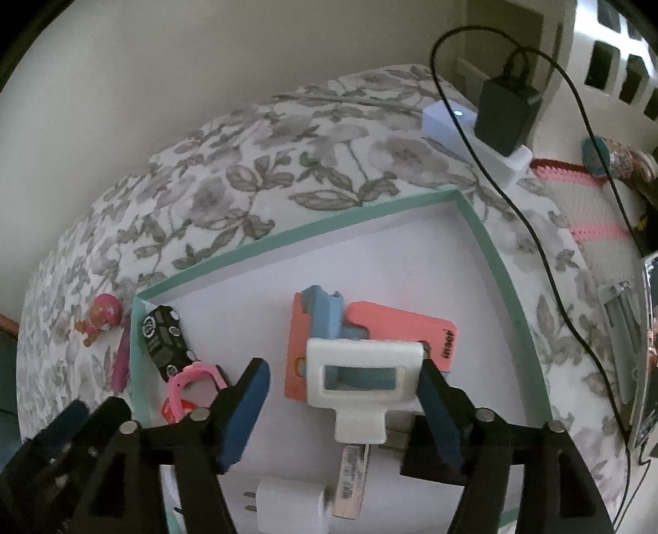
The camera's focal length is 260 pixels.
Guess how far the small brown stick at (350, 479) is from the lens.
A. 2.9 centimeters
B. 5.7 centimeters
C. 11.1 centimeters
C
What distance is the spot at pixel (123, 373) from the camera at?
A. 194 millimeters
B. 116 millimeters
A
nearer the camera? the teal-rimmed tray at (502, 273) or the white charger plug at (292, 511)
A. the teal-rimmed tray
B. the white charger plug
B
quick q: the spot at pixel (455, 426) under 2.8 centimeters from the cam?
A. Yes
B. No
B
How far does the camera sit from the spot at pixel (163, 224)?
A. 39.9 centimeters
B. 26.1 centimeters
B
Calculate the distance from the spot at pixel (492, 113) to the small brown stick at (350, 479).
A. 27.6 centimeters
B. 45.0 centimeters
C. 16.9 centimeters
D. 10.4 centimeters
A
